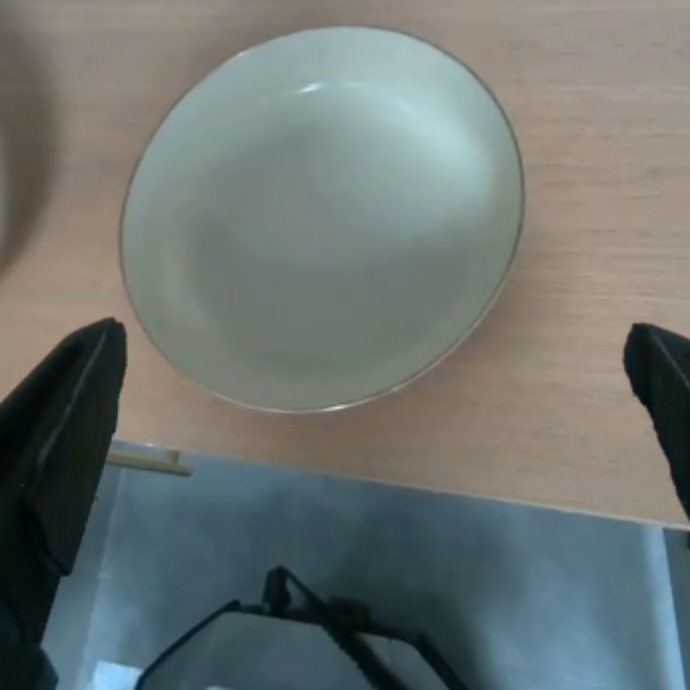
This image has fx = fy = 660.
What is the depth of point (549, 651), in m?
0.89
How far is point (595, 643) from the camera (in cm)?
88.2
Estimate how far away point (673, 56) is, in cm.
24.2
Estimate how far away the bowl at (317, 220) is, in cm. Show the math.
Real size ≈ 14.7 cm
Opposite edges: (122, 220), (521, 220)
Size in pixels = 521 − 122 = 399 px
Distance = focal length × real size / size in pixels = 660 × 14.7 / 399 = 24.3 cm
